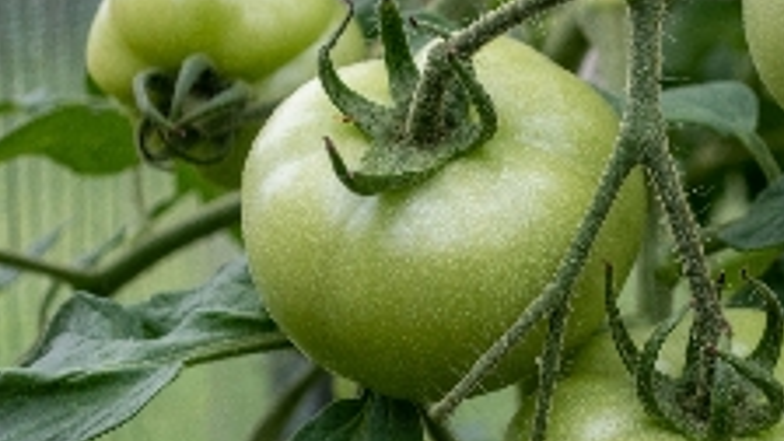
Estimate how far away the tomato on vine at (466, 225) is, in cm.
36.6
